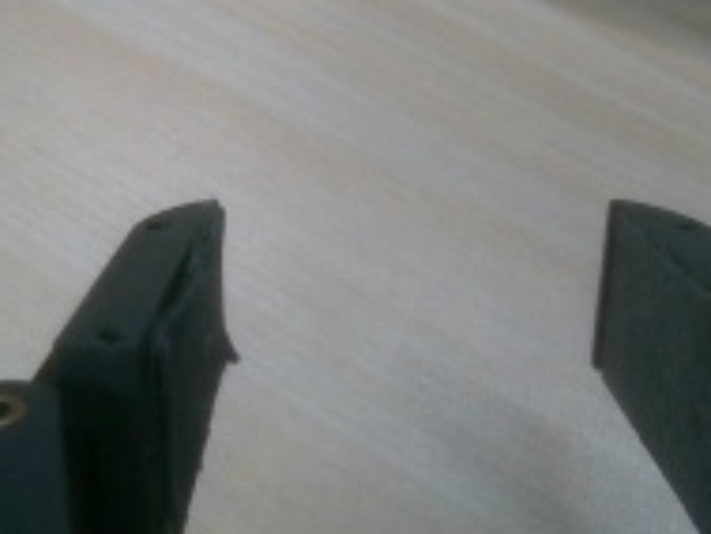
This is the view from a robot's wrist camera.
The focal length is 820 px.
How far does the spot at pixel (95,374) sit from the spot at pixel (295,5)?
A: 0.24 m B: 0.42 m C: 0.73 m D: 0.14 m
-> D
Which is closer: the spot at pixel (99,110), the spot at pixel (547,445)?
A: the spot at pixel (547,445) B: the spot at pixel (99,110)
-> A
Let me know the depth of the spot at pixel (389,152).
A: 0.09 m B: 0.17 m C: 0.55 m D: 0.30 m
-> B
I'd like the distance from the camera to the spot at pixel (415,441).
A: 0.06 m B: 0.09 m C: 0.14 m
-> C
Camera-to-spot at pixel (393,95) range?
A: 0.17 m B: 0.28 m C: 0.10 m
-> A
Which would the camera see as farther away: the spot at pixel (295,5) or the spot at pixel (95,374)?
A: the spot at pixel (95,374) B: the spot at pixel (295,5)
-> B
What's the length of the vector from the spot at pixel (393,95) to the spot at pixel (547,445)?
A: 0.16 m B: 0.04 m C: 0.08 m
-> C
